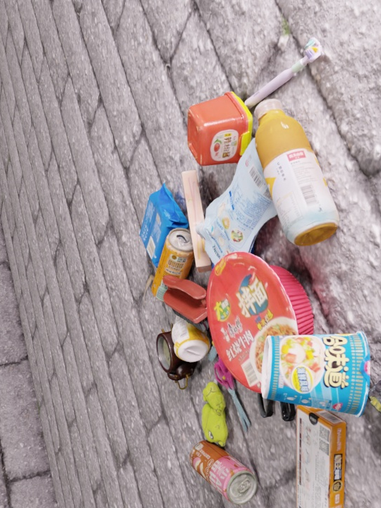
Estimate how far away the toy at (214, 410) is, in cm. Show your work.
Opposite edges: (212, 381), (218, 445)
True span parallel to the image plane: about 11.0 cm
Span in pixels = sqrt((218 - 212)^2 + (445 - 381)^2) = 64 px
Focal length: about 650 px
Depth = focal length * true span / span in pixels = 650 * 11.0 / 64 = 111.7 cm
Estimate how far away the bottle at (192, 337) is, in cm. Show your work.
Opposite edges: (171, 330), (208, 352)
True span parallel to the image plane: about 7.6 cm
Span in pixels = sqrt((208 - 171)^2 + (352 - 330)^2) = 43 px
Depth = focal length * true span / span in pixels = 650 * 7.6 / 43 = 114.9 cm
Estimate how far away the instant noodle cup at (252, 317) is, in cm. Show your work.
Opposite edges: (224, 256), (312, 334)
True span parallel to the image plane: about 15.8 cm
Span in pixels = sqrt((312 - 224)^2 + (334 - 256)^2) = 118 px
Depth = focal length * true span / span in pixels = 650 * 15.8 / 118 = 87.0 cm
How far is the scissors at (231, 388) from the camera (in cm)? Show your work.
Opposite edges: (215, 360), (250, 425)
True span parallel to the image plane: about 12.1 cm
Span in pixels = sqrt((250 - 215)^2 + (425 - 360)^2) = 74 px
Depth = focal length * true span / span in pixels = 650 * 12.1 / 74 = 106.3 cm
